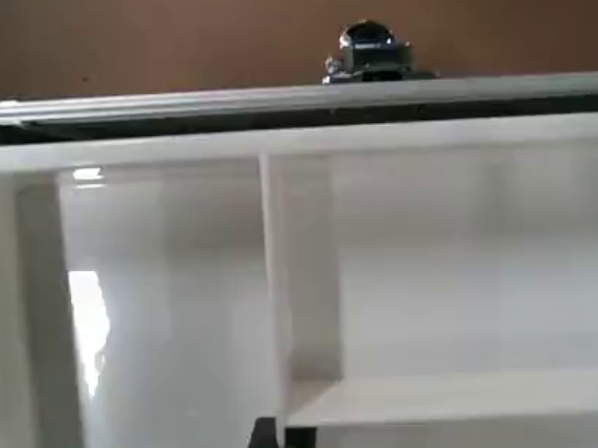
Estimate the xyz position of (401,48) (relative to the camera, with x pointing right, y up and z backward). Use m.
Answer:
(0.031, 0.053, -0.173)

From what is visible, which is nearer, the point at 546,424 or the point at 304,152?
the point at 304,152

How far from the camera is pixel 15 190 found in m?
0.169

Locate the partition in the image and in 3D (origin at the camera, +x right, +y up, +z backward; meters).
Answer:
(460, 284), at (0.049, -0.018, -0.167)

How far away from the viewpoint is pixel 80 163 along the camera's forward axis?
0.146 m

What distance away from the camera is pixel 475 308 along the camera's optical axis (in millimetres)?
166

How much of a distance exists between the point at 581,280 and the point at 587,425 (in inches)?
1.74

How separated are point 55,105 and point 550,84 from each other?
0.140 meters

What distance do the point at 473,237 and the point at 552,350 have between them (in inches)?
1.64

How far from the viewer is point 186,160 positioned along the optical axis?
14.6 centimetres

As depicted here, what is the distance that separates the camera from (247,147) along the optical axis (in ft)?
0.472

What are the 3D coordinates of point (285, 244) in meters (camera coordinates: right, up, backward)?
(-0.004, -0.006, -0.165)

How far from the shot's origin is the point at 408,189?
167 mm

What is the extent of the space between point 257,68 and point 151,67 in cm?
5.1

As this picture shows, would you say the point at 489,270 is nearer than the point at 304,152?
No

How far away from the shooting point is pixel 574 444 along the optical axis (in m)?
0.163

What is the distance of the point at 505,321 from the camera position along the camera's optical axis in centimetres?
16.6

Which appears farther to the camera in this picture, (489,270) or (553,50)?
(553,50)
